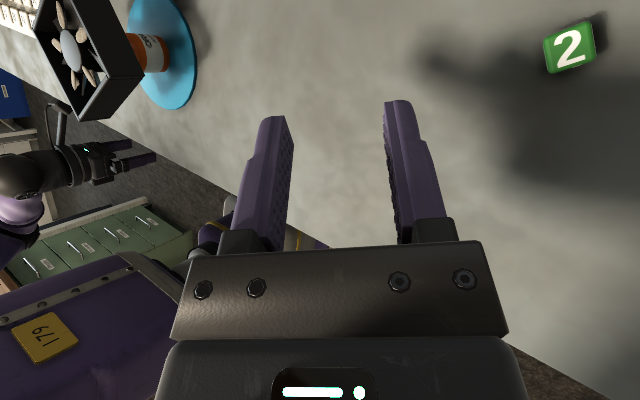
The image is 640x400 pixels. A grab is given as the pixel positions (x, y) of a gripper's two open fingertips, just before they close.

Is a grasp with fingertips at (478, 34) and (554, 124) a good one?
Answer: No

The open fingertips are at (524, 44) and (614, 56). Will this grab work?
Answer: Yes

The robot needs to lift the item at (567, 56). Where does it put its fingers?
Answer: [[516, 68], [628, 27]]

